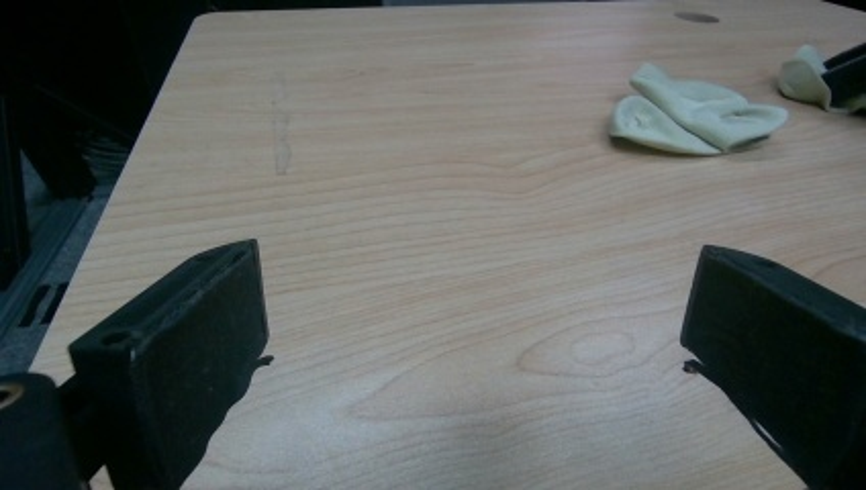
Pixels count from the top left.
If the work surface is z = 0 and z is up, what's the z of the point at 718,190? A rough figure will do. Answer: ~0 cm
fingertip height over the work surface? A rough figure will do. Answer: ~5 cm
